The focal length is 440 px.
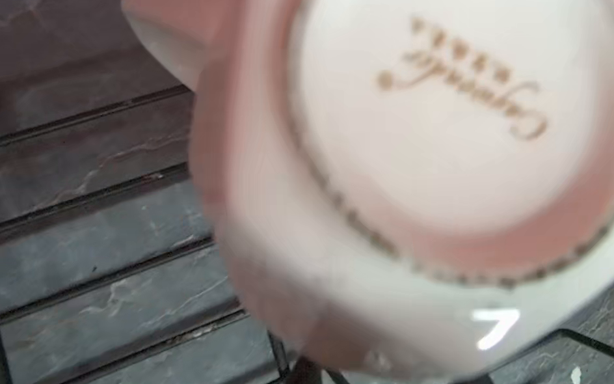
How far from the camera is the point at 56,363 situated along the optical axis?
0.606 feet

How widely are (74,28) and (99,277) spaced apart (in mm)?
91

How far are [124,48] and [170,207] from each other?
6.3 centimetres

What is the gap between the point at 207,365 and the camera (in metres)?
0.187

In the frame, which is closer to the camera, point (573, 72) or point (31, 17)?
point (573, 72)

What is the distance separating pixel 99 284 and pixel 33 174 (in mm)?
46

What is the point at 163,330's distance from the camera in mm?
186

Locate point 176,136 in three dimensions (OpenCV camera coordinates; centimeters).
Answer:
(-5.0, -2.2, 18.7)

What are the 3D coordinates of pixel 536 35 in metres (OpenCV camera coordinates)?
(0.030, -0.019, 0.051)

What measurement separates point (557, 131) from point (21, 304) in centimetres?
19.2

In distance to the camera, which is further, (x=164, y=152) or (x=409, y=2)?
(x=164, y=152)

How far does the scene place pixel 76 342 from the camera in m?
0.185

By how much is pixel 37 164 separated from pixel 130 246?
4.5 centimetres

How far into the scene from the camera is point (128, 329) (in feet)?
0.609

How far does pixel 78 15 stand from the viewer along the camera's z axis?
18.7 cm

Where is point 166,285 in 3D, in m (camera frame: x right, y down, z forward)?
(-0.051, 0.031, 0.186)

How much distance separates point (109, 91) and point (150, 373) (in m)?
0.101

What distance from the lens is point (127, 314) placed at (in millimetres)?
186

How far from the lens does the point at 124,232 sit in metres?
0.186

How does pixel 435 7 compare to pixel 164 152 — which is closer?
pixel 435 7

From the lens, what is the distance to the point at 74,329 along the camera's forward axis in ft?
0.607
